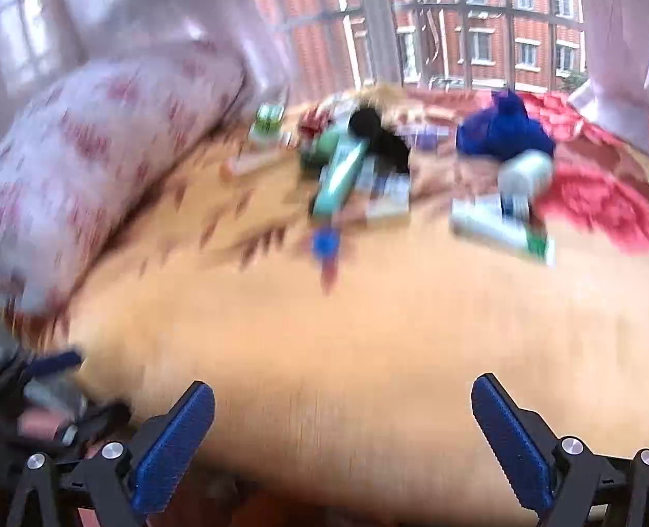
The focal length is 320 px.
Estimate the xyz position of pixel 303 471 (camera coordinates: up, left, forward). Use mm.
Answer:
(-118, 13, 155)

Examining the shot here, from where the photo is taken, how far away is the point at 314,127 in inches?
19.07

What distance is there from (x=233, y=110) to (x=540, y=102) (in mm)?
684

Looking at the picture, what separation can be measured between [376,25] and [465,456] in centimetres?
72.6

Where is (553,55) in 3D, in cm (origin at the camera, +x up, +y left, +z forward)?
(52.2, -53.0, 49.5)

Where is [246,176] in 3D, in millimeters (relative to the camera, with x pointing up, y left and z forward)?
(133, 118, 463)

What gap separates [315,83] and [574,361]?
86.5 centimetres

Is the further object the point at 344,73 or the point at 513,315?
the point at 344,73

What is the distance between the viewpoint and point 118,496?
46 mm

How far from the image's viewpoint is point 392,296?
234 millimetres

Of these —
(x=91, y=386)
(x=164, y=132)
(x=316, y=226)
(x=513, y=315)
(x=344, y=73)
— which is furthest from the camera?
(x=344, y=73)

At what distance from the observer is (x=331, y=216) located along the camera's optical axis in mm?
352

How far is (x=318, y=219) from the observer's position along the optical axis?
0.35 m

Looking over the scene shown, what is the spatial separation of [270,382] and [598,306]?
255 mm

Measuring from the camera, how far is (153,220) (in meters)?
0.45

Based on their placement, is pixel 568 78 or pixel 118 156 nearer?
pixel 118 156

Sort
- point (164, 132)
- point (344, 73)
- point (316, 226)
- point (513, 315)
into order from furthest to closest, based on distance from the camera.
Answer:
1. point (344, 73)
2. point (164, 132)
3. point (316, 226)
4. point (513, 315)

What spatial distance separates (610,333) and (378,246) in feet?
0.72

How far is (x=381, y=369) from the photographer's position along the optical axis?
17.9 centimetres

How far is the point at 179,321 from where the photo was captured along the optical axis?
25.3 cm

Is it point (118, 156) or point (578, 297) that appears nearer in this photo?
point (578, 297)

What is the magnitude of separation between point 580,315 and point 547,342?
49 mm

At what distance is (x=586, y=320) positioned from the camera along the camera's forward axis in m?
0.17
